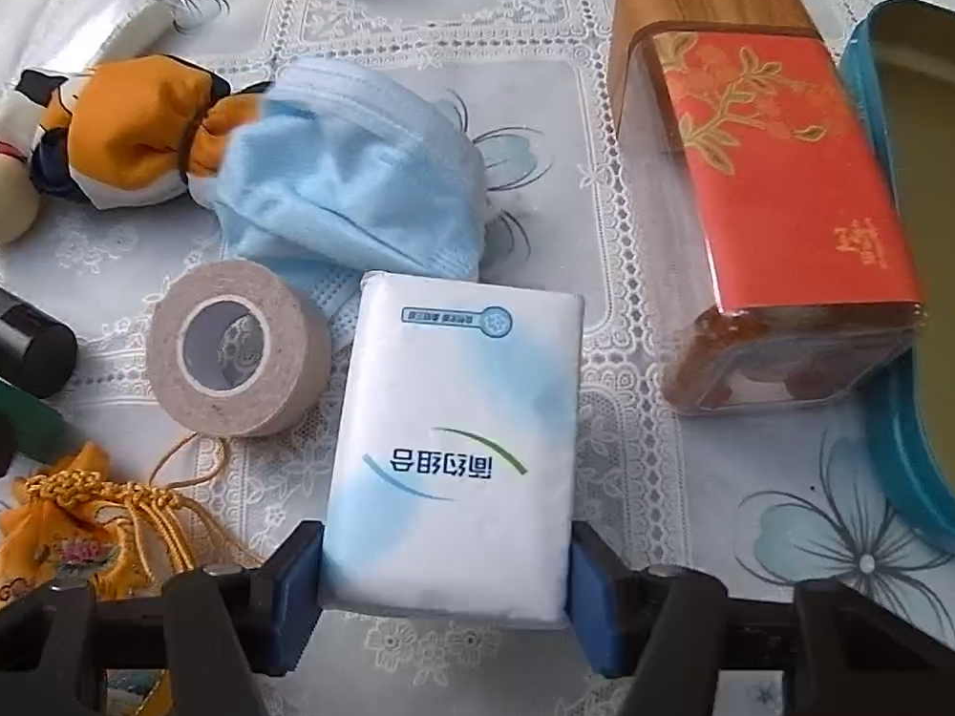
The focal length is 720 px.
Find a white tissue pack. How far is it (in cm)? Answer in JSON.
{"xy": [454, 446], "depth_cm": 13.4}
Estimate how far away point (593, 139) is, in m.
0.242
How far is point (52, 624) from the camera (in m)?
0.079
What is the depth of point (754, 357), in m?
0.161
